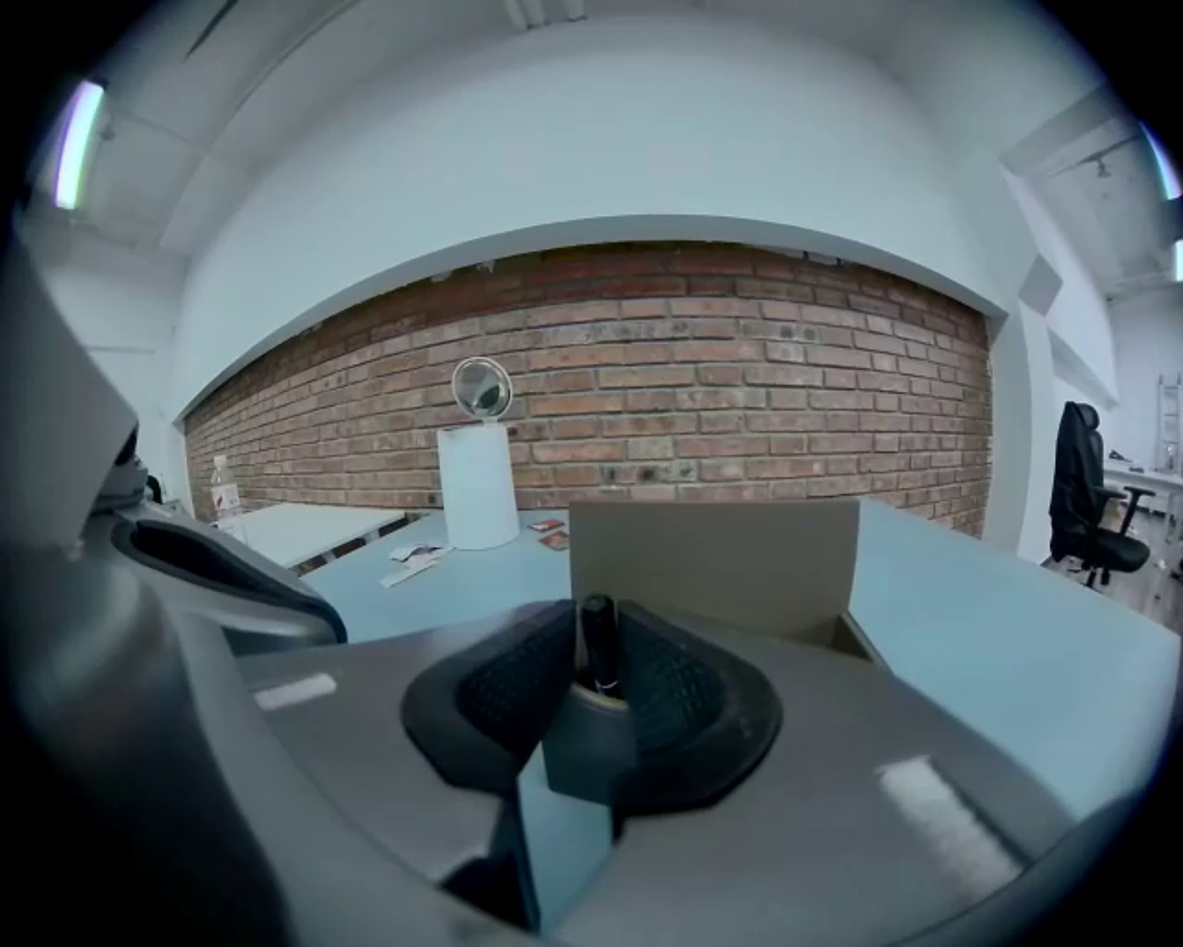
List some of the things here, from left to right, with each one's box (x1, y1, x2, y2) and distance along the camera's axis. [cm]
1. white table: [303, 510, 571, 642], 34.5 cm
2. white cylinder: [438, 424, 519, 549], 45.5 cm
3. round mirror: [451, 357, 512, 420], 52.8 cm
4. cardboard box: [569, 499, 876, 660], 12.2 cm

